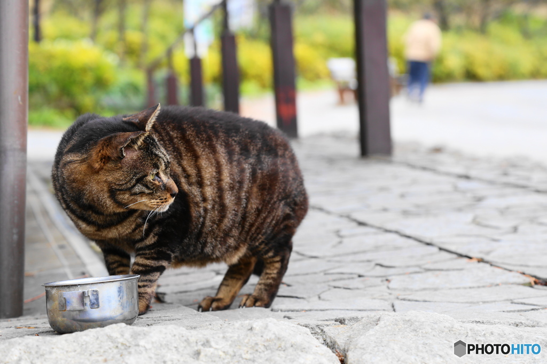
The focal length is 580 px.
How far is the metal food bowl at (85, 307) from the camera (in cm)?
209.0
